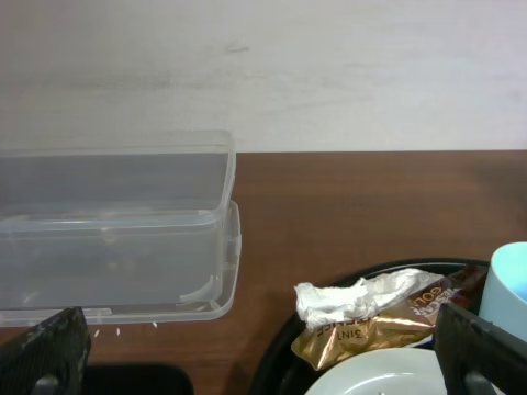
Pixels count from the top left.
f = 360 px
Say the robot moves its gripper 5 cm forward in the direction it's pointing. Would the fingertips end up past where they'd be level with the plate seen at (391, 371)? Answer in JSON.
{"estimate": false}

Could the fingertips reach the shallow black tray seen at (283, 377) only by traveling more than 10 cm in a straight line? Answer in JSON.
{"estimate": true}

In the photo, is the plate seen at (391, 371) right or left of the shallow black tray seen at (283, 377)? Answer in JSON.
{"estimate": "right"}

